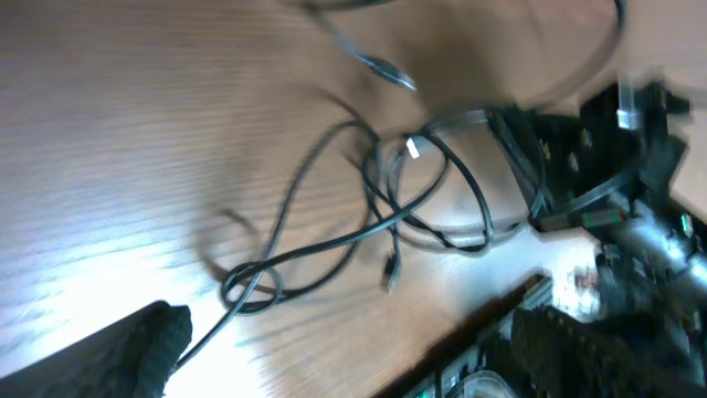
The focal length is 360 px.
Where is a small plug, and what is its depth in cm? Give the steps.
Location: (391, 271)
Opposite edges: (385, 291), (397, 254)
Size in the image = √((397 - 385)² + (291 - 254)²) = 39 px
Real size ≈ 3.9 cm
Distance from the camera = focal length × real size / size in the image = 360 × 3.9 / 39 = 36.0 cm
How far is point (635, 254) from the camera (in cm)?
24.0
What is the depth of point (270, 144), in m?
0.264
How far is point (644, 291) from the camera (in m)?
0.259
